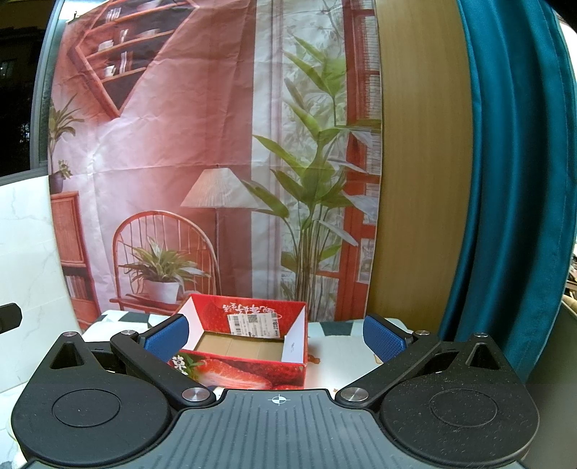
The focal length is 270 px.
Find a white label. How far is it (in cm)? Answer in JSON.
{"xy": [255, 324], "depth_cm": 67.7}
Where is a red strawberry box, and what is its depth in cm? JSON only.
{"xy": [243, 342], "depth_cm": 67.9}
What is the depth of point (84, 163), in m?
0.751
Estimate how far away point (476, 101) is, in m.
0.479
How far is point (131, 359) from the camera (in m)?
0.068
